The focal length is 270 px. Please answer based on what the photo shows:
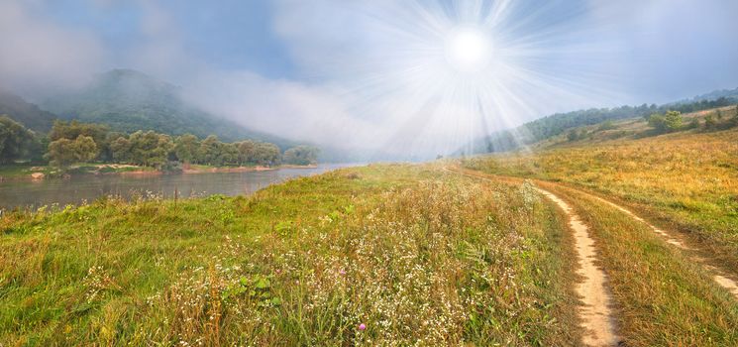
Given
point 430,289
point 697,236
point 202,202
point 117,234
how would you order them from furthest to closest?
1. point 202,202
2. point 697,236
3. point 117,234
4. point 430,289

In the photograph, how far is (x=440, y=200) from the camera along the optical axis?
10820 millimetres

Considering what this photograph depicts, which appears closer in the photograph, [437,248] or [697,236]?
[437,248]

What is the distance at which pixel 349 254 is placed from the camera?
6.41 meters

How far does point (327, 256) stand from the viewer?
5.63 m

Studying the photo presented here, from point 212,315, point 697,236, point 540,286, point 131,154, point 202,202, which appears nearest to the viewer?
point 212,315

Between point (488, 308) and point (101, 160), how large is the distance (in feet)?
298

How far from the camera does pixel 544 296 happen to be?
5348mm

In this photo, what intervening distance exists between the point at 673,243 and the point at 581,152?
168ft

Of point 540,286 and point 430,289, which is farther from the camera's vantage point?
point 540,286

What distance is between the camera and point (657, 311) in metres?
4.65

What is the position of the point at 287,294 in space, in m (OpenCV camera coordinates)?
(-1.30, 1.94, 4.30)

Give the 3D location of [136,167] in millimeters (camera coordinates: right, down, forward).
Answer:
(-55382, -1532, 63906)

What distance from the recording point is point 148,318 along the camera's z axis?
10.9 ft

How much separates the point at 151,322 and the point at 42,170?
72405 mm

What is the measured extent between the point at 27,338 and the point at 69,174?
67746 millimetres

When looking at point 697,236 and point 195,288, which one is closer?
point 195,288

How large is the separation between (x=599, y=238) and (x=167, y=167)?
3451 inches

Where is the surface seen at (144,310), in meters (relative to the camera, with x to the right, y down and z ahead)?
(-3.08, 1.88, 3.67)

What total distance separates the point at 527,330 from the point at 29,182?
6397 centimetres

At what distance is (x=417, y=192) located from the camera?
1264cm

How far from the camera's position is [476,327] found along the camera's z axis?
13.8 feet

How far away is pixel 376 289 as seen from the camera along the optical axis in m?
4.31
